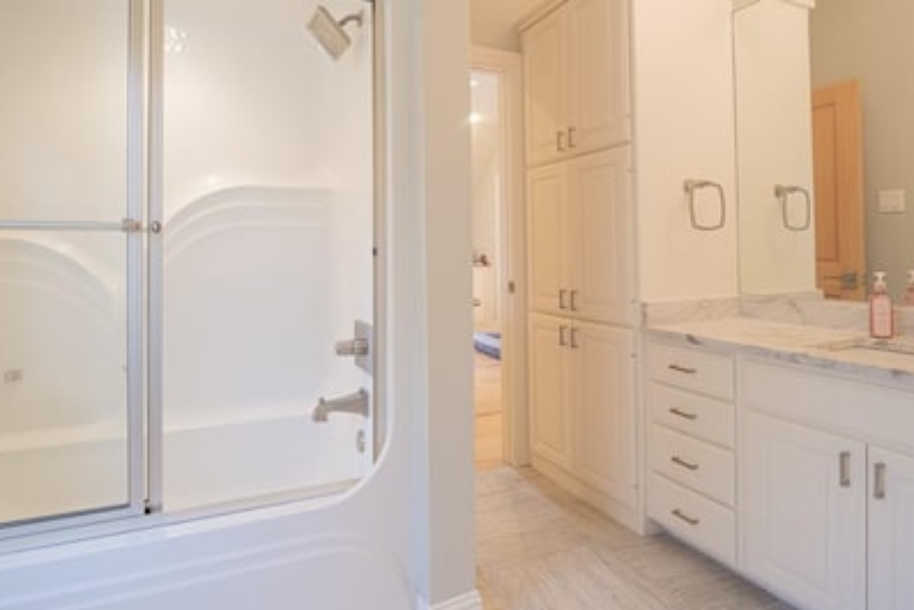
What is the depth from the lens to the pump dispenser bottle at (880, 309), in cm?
175.7
